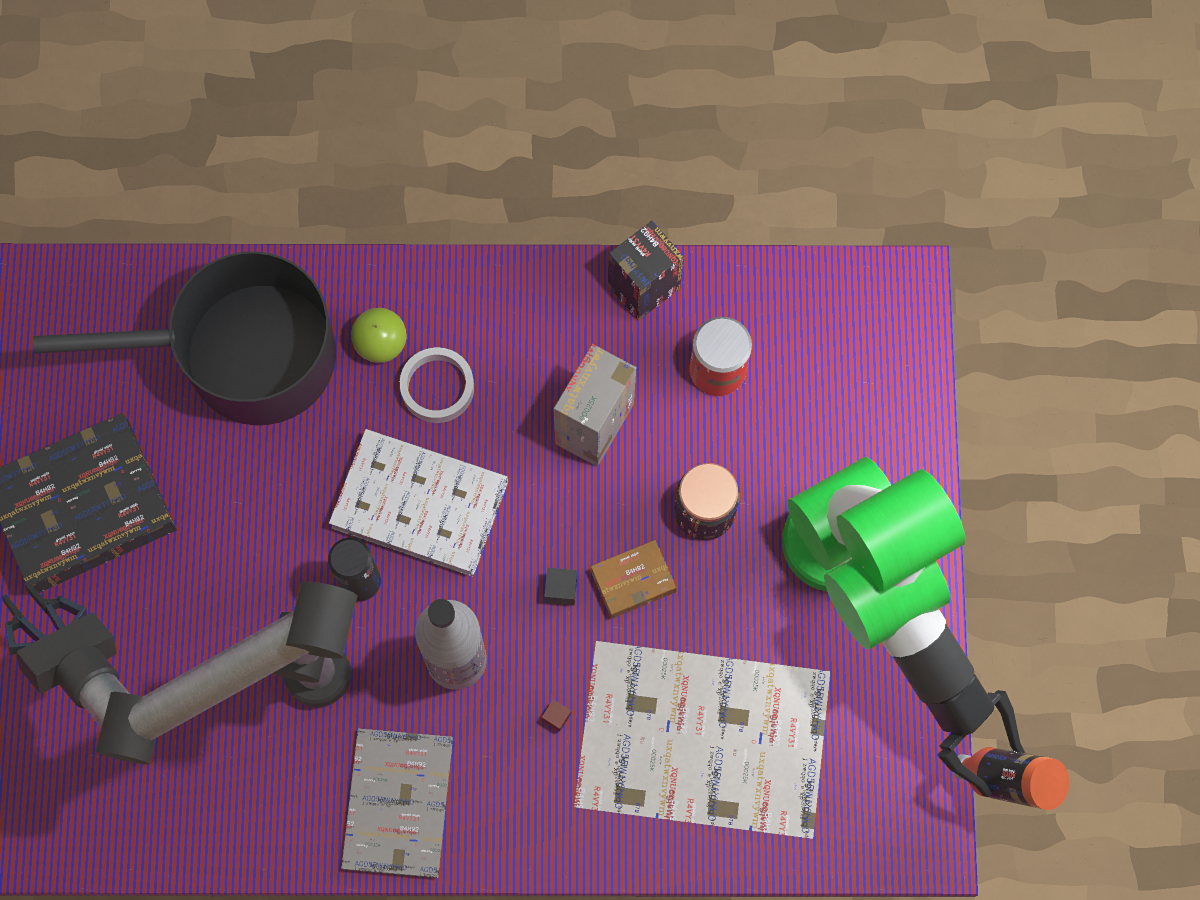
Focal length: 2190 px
How far away does the block @ (556, 715) sit from the point where this was shot, in metres? Number only. 2.71
The book @ (397, 803) is how far from the camera, in metres? Number only. 2.69
In three-dimensional space, how far apart are the book @ (397, 803) and point (292, 238), in metres? Number only. 1.36
How far away from the viewer does point (952, 575) sit, in metres? Number only. 2.79
Tell me the distance between the camera and point (731, 373). I need it in metres. Number only. 2.76
Which is nearer to us in this shot, point (788, 669) or point (975, 294)? point (788, 669)
Let me check the distance from the block @ (556, 715) to point (320, 670). I need it in metres. Number only. 0.32
Estimate the camera's range to point (292, 238). I need it in metres. Number only. 3.76
